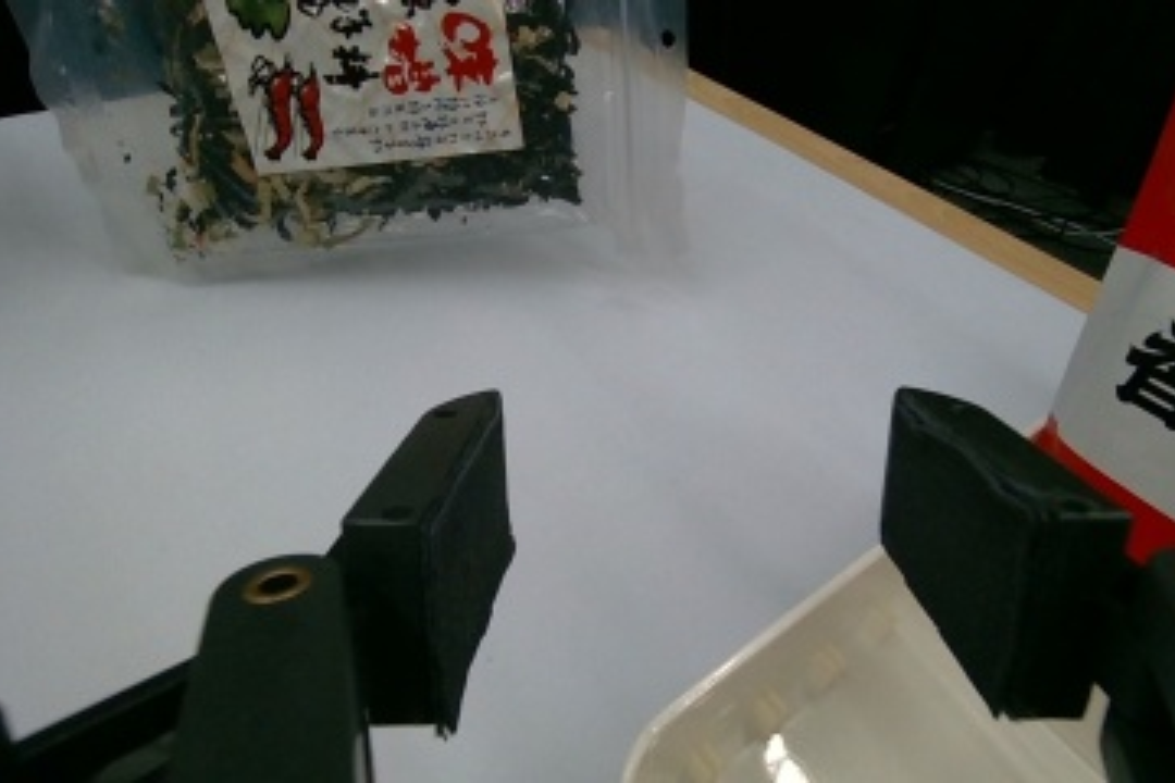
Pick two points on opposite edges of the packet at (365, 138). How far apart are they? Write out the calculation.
Actual size ≈ 29.2 cm
Opposite edges: (63, 138), (677, 138)
Apparent size = 677 − 63 = 614 px
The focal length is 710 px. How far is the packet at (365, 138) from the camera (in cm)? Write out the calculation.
Distance from the camera = focal length × actual size ÷ apparent size = 710 × 29.2 ÷ 614 = 33.8 cm
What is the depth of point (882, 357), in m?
0.34
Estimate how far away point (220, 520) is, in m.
0.25
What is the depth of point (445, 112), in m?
0.33
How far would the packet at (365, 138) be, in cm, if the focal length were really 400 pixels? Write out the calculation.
Distance from the camera = focal length × actual size ÷ apparent size = 400 × 29.2 ÷ 614 = 19.0 cm
